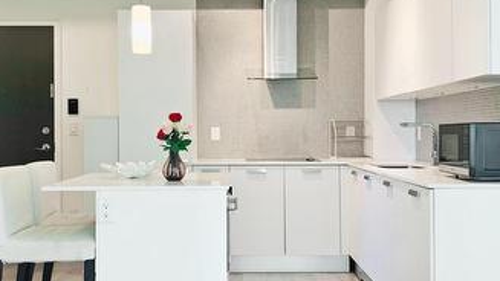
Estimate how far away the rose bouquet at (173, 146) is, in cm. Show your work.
Edge pixels: (169, 113), (181, 181)
Actual span ~ 33.9 cm
Span in the image = sqrt((181 - 169)**2 + (181 - 113)**2) = 69 px
Focal length ~ 620 px
Depth = focal length * actual span / span in the image = 620 * 33.9 / 69 = 304.6 cm
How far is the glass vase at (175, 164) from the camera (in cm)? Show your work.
Edge pixels: (174, 150), (174, 182)
Actual span ~ 15.5 cm
Span in the image = 182 - 150 = 32 px
Depth = focal length * actual span / span in the image = 620 * 15.5 / 32 = 300.3 cm
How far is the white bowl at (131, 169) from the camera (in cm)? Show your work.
Edge pixels: (101, 168), (155, 167)
Actual span ~ 26.9 cm
Span in the image = sqrt((155 - 101)**2 + (168 - 167)**2) = 54 px
Depth = focal length * actual span / span in the image = 620 * 26.9 / 54 = 308.9 cm
